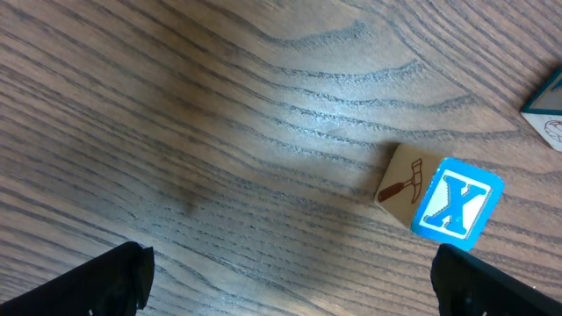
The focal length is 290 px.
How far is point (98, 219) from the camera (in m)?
0.12
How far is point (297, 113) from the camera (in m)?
0.12
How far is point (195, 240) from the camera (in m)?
0.13
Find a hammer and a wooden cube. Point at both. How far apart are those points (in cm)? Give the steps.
Hammer: at (392, 190), depth ≈ 12.3 cm
Wooden cube: at (437, 192), depth ≈ 10.4 cm
Gap across the image ≈ 1.0 cm
Depth gap = 12.3 - 10.4 = 1.9 cm
Straight-line distance = √(gap across the image² + depth gap²) = √(1.0² + 1.9²) = 2.1 cm
